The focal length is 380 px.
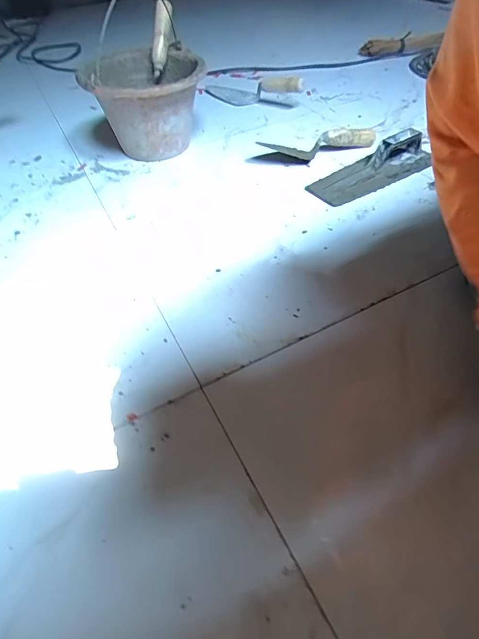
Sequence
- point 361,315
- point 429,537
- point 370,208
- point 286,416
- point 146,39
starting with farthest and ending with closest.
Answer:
point 146,39
point 370,208
point 361,315
point 286,416
point 429,537

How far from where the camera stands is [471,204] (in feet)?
1.104

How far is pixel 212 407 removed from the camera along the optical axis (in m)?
0.453

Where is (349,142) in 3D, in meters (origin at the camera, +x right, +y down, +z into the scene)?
(0.246, -0.395, 0.842)

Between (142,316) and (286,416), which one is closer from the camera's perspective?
(286,416)

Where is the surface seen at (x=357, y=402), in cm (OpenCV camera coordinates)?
(14.2, 10.0, 45.6)

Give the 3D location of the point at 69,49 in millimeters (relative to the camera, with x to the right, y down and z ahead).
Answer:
(-690, -1096, 1536)

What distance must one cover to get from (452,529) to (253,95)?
1.115 meters

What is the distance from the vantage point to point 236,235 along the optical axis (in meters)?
0.668

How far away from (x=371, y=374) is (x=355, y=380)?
0.021m

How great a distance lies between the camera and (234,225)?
2.298 ft

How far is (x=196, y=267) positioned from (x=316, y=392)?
0.278 meters

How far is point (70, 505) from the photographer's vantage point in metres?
0.386

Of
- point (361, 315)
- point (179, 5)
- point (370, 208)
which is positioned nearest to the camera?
point (361, 315)

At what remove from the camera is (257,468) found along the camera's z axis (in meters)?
0.409

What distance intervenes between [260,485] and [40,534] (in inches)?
8.59

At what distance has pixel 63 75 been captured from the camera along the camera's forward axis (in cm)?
137.9

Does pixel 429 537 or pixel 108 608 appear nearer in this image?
pixel 108 608

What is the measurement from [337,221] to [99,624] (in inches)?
24.92

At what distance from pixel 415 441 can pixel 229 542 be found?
0.739 feet

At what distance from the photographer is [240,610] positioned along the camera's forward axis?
326mm

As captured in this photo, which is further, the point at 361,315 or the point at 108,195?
the point at 108,195

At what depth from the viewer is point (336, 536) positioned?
0.365 meters
